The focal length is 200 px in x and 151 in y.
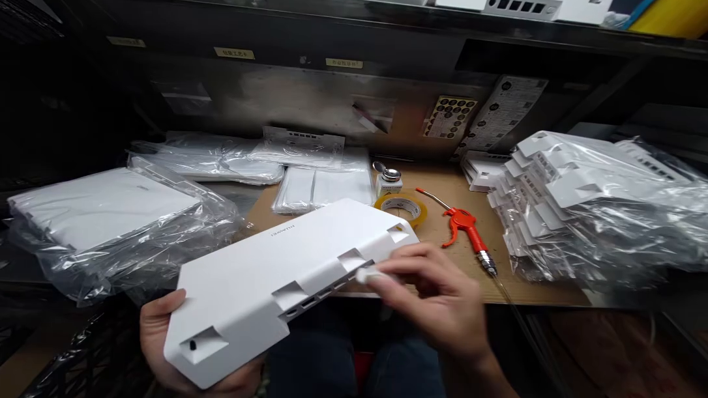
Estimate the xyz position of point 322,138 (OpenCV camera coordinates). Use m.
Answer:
(-0.086, -0.229, 0.603)

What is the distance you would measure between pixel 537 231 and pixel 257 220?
527mm

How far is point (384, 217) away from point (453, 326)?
0.469 feet

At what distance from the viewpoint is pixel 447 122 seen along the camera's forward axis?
0.532 meters

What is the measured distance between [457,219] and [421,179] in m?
0.201

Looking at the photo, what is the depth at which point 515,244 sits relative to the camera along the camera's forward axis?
1.226 feet

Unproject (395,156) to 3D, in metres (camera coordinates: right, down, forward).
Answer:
(0.134, -0.177, 0.639)

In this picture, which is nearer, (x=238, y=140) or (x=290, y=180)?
(x=290, y=180)

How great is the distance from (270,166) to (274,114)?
0.334 m

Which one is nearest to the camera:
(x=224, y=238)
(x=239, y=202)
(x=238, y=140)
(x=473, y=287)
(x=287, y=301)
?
(x=473, y=287)

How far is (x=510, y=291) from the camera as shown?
1.095 ft

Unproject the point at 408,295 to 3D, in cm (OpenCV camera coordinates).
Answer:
(4.1, 9.6, 14.7)

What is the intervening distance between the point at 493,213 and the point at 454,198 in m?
0.102

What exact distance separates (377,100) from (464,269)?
54.5 cm

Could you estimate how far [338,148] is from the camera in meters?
0.608

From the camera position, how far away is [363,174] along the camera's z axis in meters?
0.534

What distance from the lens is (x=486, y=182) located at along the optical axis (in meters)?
0.497

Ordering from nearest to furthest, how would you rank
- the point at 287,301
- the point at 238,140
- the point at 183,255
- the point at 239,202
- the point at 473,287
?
the point at 473,287 < the point at 287,301 < the point at 183,255 < the point at 239,202 < the point at 238,140

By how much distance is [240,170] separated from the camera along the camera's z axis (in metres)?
0.504

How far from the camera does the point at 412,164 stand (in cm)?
64.4

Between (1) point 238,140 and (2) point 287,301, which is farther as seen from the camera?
(1) point 238,140

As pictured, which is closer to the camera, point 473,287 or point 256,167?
point 473,287

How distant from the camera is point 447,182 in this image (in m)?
0.571
